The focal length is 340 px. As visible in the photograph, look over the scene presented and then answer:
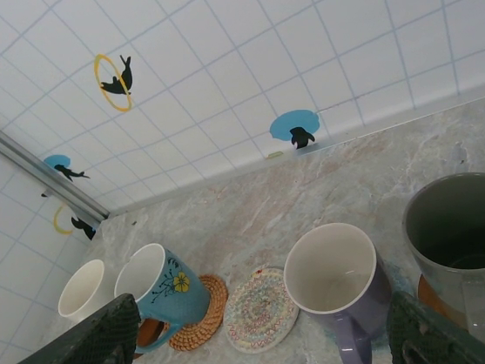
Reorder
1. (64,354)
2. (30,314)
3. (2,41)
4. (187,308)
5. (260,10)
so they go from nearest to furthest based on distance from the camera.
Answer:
(64,354) < (187,308) < (260,10) < (2,41) < (30,314)

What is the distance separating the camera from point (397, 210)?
396 mm

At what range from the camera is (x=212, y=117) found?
60.5 cm

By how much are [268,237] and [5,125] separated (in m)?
0.605

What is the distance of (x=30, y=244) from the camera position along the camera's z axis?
74.3 centimetres

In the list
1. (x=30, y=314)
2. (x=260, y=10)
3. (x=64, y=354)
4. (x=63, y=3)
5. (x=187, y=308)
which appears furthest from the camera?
(x=30, y=314)

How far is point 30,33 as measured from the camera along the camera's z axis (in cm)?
54.7

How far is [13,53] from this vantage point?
1.907ft

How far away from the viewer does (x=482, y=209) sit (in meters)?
0.249

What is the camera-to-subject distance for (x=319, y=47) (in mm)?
476

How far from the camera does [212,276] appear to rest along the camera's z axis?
0.493 m

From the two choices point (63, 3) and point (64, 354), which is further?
point (63, 3)

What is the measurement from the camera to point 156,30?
1.653ft

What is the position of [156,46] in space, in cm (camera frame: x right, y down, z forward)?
(-12.9, -20.5, 52.3)

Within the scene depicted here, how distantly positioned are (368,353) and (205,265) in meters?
0.298

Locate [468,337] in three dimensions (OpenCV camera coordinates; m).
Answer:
(0.045, 0.031, 0.064)

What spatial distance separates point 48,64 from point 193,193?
0.333 meters

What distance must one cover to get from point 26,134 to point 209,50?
0.470 metres

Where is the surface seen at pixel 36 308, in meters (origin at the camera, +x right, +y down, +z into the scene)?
(-0.429, 0.265, 0.718)

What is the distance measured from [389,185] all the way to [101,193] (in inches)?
26.30

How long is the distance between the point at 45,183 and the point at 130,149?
0.243 metres

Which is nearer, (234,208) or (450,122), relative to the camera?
(450,122)

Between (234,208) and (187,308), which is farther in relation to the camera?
(234,208)
